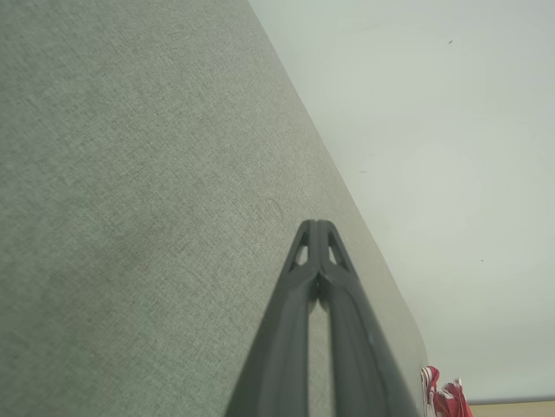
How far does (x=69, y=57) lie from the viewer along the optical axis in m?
0.15

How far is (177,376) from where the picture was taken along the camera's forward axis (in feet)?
0.48

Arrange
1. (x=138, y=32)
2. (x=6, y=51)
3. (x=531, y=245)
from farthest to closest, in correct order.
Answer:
(x=531, y=245) > (x=138, y=32) > (x=6, y=51)

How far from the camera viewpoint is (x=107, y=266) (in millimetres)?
136

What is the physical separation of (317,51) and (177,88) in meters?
0.43

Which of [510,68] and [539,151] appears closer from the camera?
[510,68]

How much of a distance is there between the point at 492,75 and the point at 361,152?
0.930 feet

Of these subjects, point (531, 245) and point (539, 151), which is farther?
point (531, 245)

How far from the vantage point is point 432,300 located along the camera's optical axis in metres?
0.82

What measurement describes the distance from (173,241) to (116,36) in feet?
0.42

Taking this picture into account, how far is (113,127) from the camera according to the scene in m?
0.16

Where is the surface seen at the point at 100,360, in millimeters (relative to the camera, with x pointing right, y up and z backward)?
(-76, -65, -122)

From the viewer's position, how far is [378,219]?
712 mm

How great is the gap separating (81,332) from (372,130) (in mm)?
598

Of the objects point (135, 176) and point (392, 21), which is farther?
point (392, 21)

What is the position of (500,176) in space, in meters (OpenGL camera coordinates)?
(0.500, 0.073, -0.576)

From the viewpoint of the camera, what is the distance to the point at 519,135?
1.713 ft

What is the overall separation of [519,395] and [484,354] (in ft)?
1.25

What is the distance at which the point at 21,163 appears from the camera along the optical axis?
0.395ft

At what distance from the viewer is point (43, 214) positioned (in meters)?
0.12

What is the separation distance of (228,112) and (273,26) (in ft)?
1.30

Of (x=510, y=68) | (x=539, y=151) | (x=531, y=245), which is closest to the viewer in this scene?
(x=510, y=68)

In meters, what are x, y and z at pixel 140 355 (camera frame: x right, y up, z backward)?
(-0.065, -0.071, -0.136)
